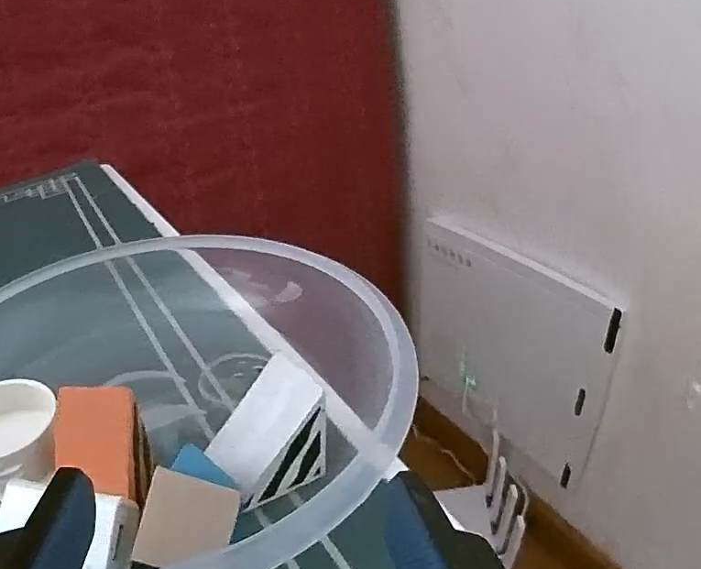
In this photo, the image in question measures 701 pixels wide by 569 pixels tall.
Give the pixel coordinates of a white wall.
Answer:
(693, 30)

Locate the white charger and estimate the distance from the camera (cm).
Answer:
[111, 534], 14.1 cm

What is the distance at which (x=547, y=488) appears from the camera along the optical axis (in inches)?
34.63

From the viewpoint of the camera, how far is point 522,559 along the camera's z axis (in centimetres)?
87.7

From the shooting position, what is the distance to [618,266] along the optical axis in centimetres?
67.7

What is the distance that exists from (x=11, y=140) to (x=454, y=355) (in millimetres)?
796

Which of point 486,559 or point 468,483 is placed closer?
point 486,559

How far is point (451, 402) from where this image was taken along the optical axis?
1053mm

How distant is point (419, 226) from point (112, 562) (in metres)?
0.898

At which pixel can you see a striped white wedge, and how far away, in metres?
(280, 433), 0.179 metres

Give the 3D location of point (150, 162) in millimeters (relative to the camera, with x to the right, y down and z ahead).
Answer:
(-258, -165, 701)

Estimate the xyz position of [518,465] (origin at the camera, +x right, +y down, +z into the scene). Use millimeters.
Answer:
(304, 307, 927)

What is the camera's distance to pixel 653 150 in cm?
58.5

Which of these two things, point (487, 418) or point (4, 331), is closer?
point (4, 331)

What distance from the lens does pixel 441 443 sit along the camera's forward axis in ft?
3.638

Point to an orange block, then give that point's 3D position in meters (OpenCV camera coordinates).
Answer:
(97,438), at (-0.082, 0.051, 0.167)

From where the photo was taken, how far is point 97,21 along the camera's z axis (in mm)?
596

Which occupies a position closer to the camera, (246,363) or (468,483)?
(246,363)

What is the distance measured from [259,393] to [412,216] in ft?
2.775

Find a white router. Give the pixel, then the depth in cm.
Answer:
(466, 509), 96.5 cm

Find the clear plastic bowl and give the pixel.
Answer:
[404, 369]

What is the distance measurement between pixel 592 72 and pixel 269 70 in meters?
0.438

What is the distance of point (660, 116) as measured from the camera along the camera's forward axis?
22.15 inches
